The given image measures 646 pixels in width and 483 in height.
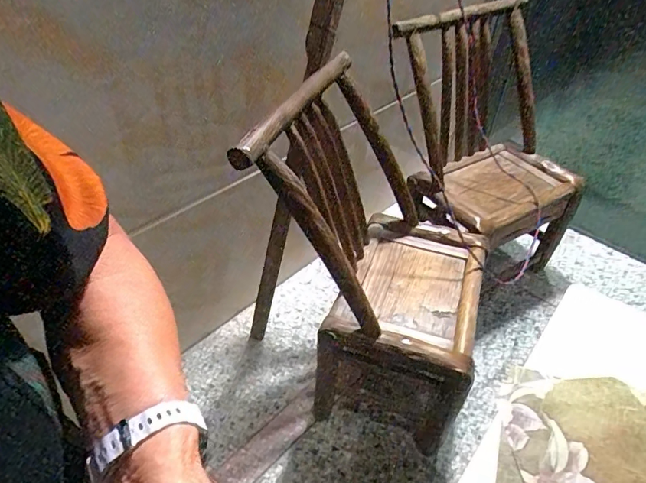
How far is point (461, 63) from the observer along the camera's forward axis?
0.980m

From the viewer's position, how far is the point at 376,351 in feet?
2.411

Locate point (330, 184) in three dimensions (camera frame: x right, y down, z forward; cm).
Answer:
(1.3, -9.9, 74.9)

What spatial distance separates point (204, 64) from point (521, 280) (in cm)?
95.8

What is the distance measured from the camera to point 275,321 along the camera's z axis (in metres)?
1.113

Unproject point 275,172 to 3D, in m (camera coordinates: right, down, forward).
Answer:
(-0.064, -0.094, 0.588)

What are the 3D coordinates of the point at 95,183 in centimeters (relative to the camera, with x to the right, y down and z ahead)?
(-16.2, -4.2, 30.9)

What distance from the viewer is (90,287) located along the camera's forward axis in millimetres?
289

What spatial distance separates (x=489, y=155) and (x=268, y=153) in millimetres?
704

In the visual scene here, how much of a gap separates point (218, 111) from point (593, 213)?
110.8cm

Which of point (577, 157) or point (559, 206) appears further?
point (577, 157)

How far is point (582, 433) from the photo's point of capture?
10.26 inches

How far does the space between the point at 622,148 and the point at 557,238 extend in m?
0.749

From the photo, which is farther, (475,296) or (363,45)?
(363,45)

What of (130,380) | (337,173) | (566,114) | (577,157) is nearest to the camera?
(130,380)

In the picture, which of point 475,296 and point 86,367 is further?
point 475,296

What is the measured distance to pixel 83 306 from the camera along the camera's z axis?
284 millimetres

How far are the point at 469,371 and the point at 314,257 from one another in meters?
0.634

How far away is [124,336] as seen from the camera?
278mm

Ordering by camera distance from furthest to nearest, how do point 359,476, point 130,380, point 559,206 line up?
point 559,206 > point 359,476 > point 130,380

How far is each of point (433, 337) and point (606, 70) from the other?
103.0 centimetres

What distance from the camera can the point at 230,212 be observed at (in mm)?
968

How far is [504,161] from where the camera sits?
1.105m
